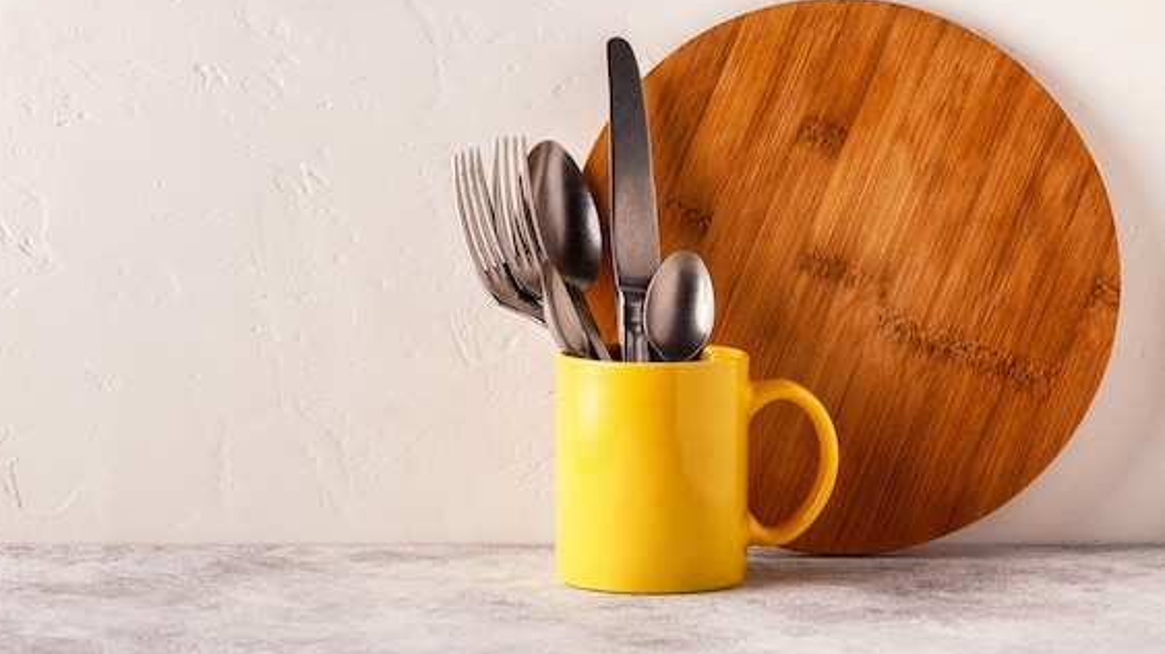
What's the camera depth reading for the metal fork seen at 532,249 in millimeters? Just the number. Answer: 1015
What distance separates the yellow ceramic mug from the camera in millimeters? Just the number. Answer: 973
How far off is the knife from whoever took this picture in millimeters? Just the number. Answer: 1019
For this image, determine the depth of the silver spoon seen at 568,228. In millimeters, please. Just the number. Answer: 1034
